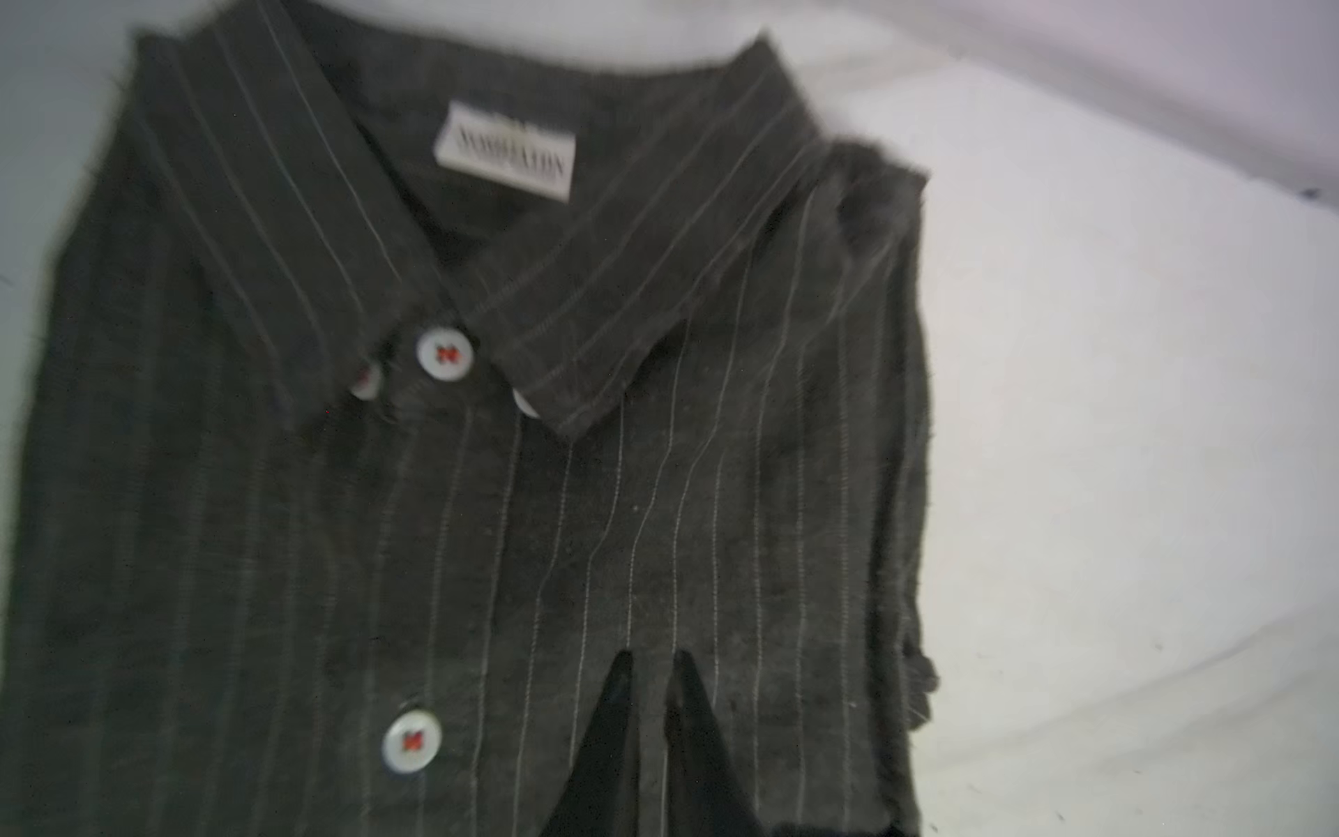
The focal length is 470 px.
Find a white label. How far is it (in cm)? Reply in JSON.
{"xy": [523, 155], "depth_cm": 12.4}
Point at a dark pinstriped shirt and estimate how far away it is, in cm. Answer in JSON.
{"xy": [295, 559], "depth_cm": 11.1}
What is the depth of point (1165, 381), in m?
0.183
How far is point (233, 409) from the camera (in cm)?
11.1
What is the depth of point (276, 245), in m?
0.106
